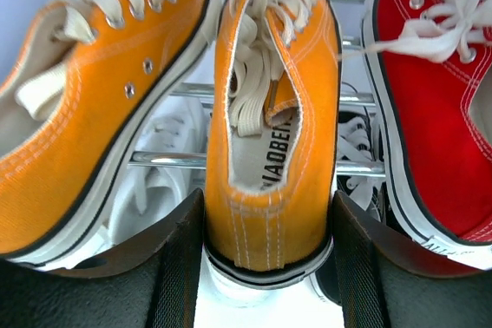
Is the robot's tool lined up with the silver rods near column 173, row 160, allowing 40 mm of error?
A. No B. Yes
A
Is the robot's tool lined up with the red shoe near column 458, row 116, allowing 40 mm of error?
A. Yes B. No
B
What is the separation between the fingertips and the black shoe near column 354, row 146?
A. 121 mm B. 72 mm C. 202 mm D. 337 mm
C
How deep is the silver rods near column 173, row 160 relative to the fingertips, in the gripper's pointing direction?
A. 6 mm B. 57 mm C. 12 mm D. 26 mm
B
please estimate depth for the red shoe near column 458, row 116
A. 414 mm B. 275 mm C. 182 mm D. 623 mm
C
